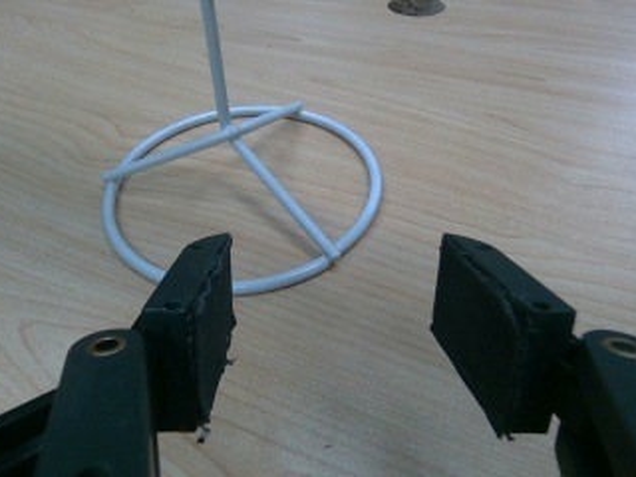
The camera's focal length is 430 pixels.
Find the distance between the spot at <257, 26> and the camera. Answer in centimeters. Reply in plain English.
Measured from the camera, the spot at <257, 26> is 35.0 cm away.
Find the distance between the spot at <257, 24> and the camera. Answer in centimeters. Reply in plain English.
Measured from the camera, the spot at <257, 24> is 35.4 cm away.
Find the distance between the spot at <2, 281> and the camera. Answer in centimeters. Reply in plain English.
Measured from the camera, the spot at <2, 281> is 17.4 cm away.
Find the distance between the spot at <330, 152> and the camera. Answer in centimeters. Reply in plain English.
Measured from the camera, the spot at <330, 152> is 23.1 cm away.
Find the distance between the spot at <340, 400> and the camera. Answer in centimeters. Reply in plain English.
Measured from the camera, the spot at <340, 400> is 14.0 cm away.
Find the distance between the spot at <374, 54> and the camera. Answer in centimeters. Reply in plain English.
Measured from the camera, the spot at <374, 54> is 31.2 cm away.
